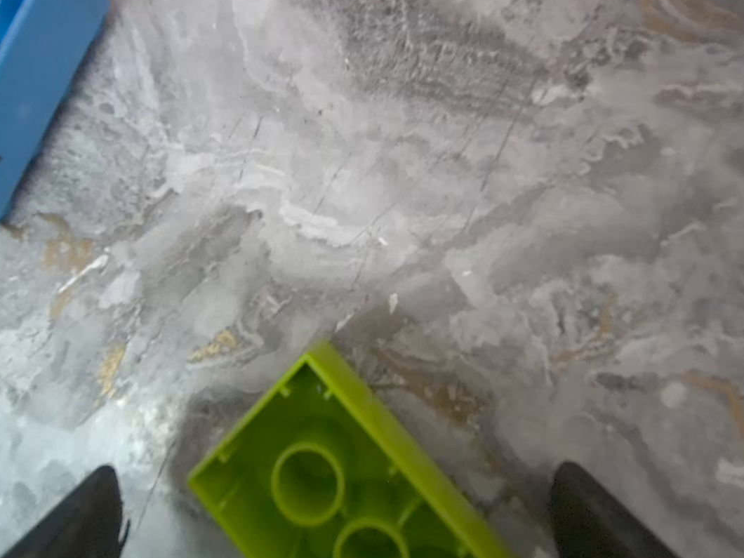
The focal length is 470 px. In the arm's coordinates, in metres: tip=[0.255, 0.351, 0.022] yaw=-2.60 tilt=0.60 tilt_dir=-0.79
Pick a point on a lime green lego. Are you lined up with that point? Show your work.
Lime green lego: at (371, 545)
Where the gripper would land if lowered straight down: (342, 493)
Offset right in the picture ≈ 0.006 m
Offset up in the picture ≈ -0.006 m
Picture right, in the arm's axes = (cos(yaw), sin(yaw)) = (cos(-2.60), sin(-2.60)) = (-0.857, -0.516)
Picture up, in the arm's axes = (-sin(yaw), cos(yaw)) = (0.516, -0.857)
Move = offset right × picture right + offset up × picture up = 0.006 × (-0.857, -0.516) + (-0.006) × (0.516, -0.857) = (-0.008, 0.002) m
New position = tip + move = (0.255, 0.351) + (-0.008, 0.002) = (0.247, 0.353) m
Length of the move = √((-0.008)² + 0.002²) = 0.008 m
Lined up (within 0.02 m)? 0.008 < 0.02, so yes
